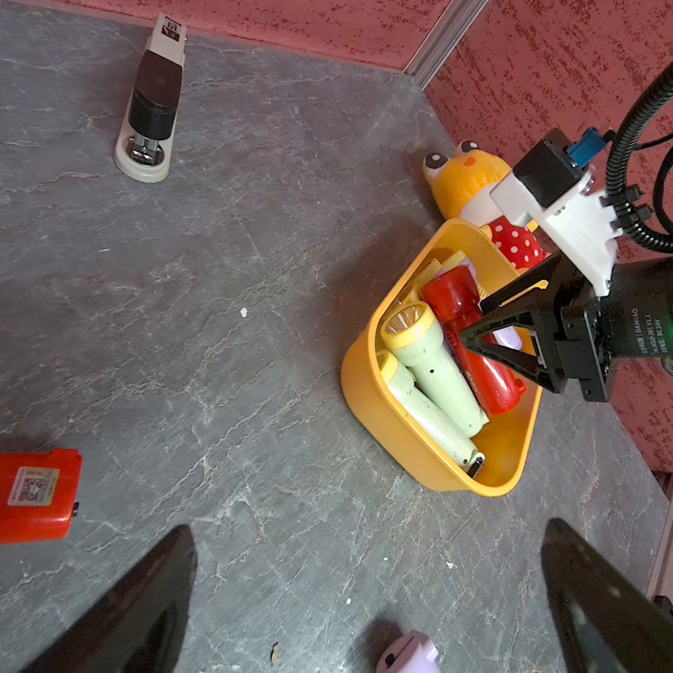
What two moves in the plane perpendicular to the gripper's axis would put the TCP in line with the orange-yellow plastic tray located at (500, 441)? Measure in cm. Right by 11.4 centimetres; down by 15.6 centimetres.
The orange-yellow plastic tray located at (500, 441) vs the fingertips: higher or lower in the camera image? Higher.
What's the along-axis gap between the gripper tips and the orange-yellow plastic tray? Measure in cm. About 19.8 centimetres.
